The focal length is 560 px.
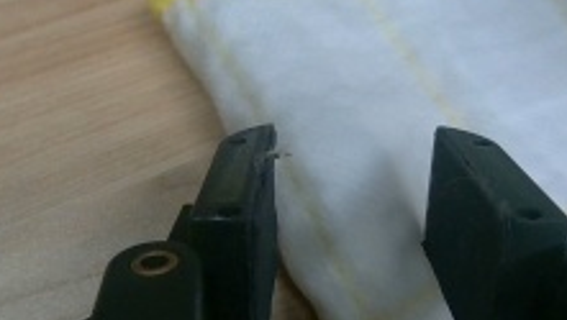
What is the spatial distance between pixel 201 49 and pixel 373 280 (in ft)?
0.201

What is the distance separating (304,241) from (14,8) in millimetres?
97

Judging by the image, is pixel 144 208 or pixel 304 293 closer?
pixel 304 293

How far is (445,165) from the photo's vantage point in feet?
0.299

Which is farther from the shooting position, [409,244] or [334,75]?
[334,75]

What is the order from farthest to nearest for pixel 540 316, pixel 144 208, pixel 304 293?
pixel 144 208
pixel 304 293
pixel 540 316

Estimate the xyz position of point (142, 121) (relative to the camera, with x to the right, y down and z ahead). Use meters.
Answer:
(-0.032, -0.009, 0.129)

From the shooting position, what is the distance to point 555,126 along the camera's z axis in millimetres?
139

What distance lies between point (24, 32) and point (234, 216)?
3.67 inches

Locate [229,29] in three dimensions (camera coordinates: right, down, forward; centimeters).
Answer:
(-1.1, -2.8, 11.9)

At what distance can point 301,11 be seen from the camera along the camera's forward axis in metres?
0.132

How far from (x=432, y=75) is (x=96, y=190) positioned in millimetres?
81

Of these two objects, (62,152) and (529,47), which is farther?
(529,47)

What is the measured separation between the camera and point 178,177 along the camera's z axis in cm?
12.3

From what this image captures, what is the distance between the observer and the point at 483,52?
0.147 metres

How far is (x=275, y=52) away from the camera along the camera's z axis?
120 millimetres

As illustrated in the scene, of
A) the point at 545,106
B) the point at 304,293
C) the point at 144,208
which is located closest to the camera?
the point at 304,293

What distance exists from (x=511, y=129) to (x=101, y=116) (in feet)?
0.318

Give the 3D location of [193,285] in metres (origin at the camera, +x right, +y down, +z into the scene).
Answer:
(-0.011, 0.015, 0.066)

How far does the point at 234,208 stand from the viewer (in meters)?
0.074

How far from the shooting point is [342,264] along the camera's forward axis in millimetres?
96

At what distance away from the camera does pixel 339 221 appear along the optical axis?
100mm
